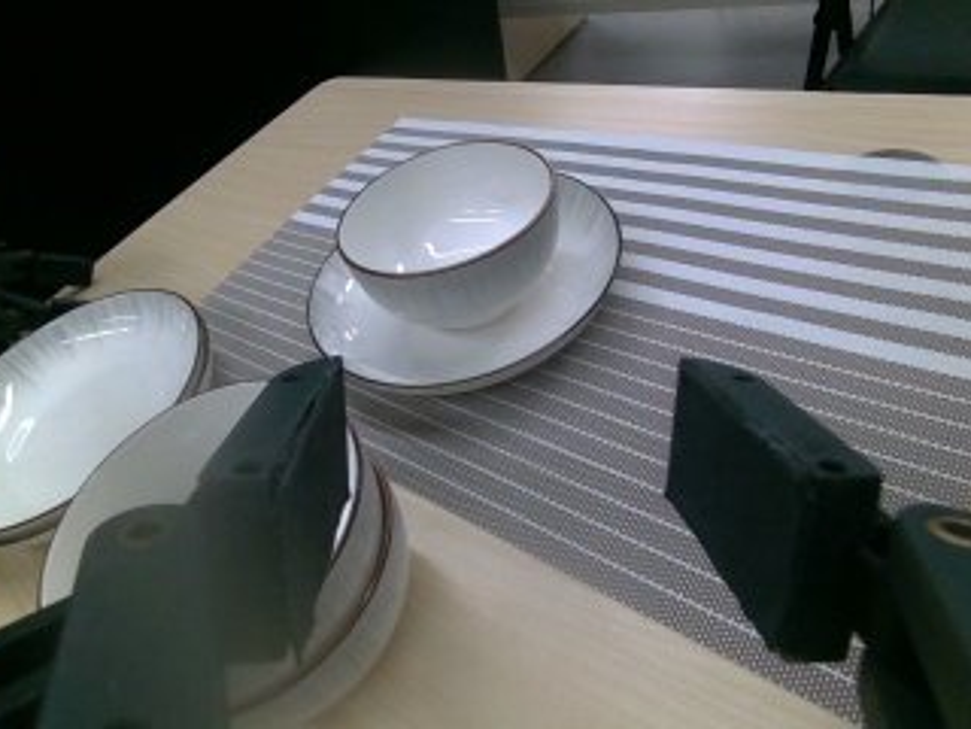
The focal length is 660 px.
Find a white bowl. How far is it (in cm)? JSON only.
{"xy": [447, 226], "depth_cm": 36.9}
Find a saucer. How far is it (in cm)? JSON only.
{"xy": [408, 356], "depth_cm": 36.5}
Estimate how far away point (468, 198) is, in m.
0.372
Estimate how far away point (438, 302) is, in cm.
31.3
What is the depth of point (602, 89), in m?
0.521
